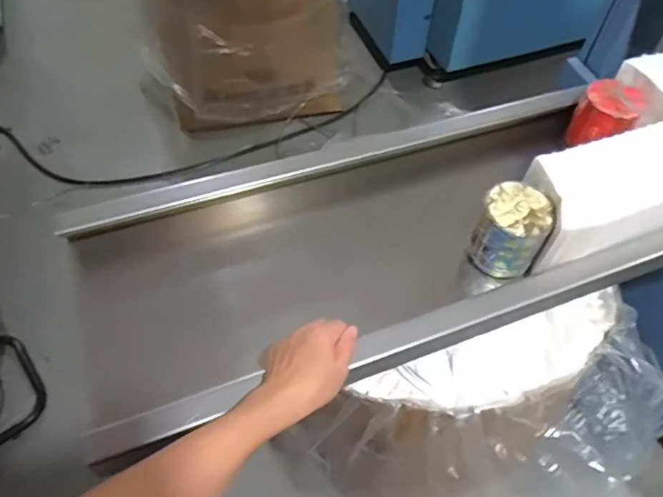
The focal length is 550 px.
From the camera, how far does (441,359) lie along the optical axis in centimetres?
84.8

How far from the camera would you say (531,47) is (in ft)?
7.187

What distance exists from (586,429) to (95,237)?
2.284 ft

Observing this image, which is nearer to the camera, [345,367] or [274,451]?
[345,367]

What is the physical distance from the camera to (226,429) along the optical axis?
0.490 meters

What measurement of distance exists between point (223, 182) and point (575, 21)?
1.984 m

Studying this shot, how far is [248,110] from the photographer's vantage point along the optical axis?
1788 millimetres

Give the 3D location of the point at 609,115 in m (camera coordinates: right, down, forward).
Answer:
(0.398, -0.190, 0.770)

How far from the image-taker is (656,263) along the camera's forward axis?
2.297 ft

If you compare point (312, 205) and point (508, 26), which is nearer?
point (312, 205)

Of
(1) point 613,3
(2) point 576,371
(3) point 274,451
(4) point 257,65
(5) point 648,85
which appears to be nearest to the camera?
(5) point 648,85

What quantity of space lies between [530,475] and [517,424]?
73mm

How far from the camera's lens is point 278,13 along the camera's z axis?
1.621m

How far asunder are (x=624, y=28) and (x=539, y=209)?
60.8 centimetres

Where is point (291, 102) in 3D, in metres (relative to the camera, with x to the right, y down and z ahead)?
(-0.138, -0.514, 1.941)

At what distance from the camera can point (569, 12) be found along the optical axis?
2.094m

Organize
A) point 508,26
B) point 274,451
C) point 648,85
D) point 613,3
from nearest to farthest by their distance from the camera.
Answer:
point 648,85 < point 613,3 < point 274,451 < point 508,26

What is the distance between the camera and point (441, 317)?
60.9cm

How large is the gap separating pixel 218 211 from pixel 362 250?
208 mm

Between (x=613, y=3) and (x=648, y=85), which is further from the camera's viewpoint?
(x=613, y=3)

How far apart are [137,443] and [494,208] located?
1.493 feet

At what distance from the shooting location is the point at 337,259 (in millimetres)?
783

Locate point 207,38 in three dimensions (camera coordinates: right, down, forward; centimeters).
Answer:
(-35.9, -61.2, 162.1)
